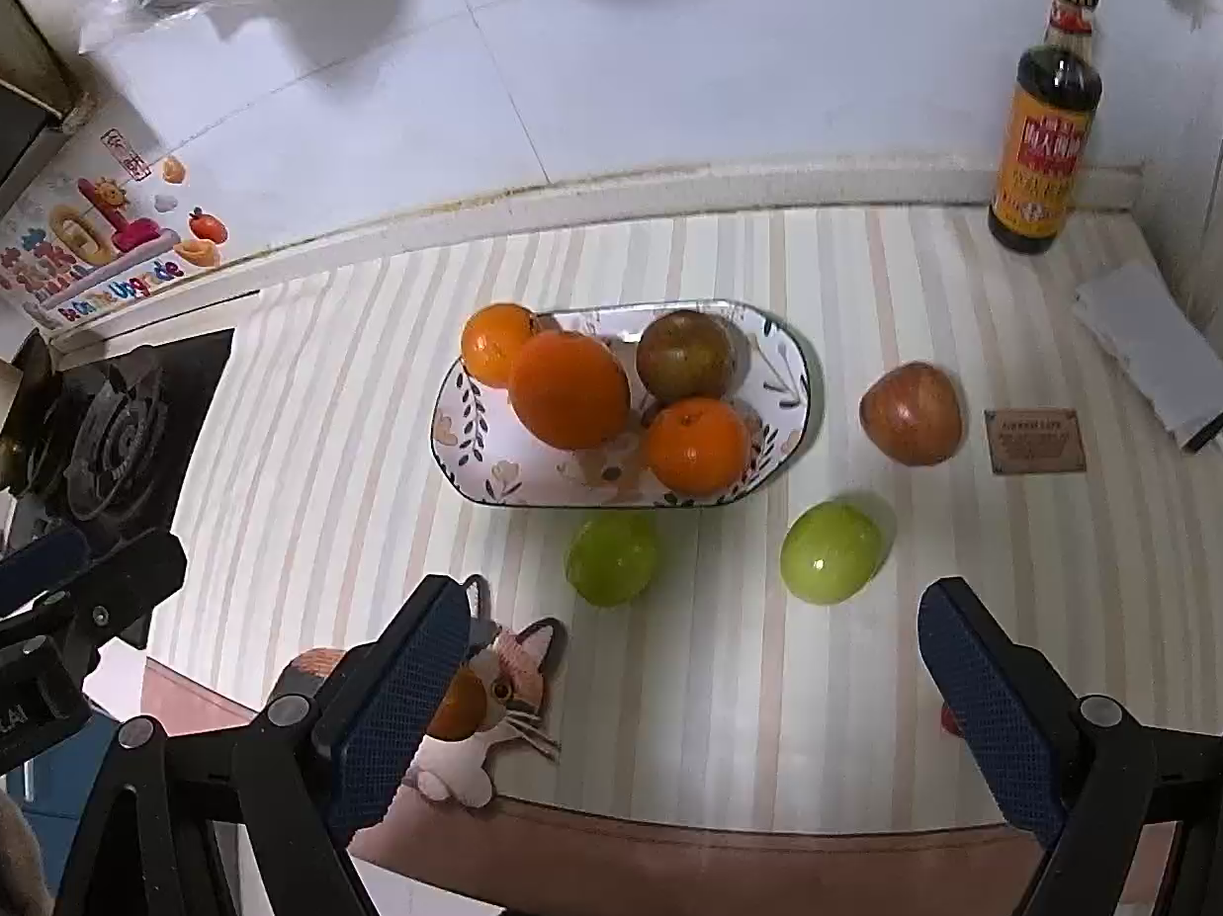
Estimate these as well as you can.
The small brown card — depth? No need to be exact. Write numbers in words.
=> three hundred sixty-nine millimetres
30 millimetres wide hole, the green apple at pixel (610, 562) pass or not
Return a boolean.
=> false
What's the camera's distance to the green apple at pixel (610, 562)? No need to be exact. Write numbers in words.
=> three hundred thirty-nine millimetres
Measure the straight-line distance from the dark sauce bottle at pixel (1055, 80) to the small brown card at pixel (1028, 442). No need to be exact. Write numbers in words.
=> two hundred forty-seven millimetres
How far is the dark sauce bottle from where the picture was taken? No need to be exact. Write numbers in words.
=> three hundred three millimetres
